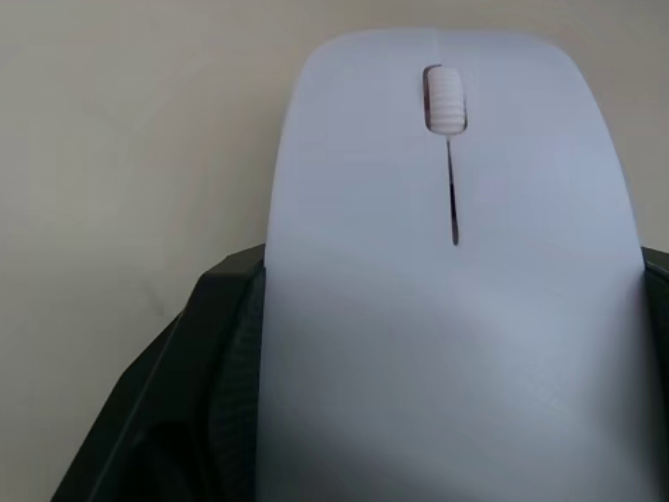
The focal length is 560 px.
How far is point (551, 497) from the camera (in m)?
0.07
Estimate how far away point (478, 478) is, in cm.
6.8
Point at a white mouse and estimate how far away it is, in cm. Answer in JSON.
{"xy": [459, 372], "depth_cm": 7.2}
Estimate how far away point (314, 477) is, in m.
0.07
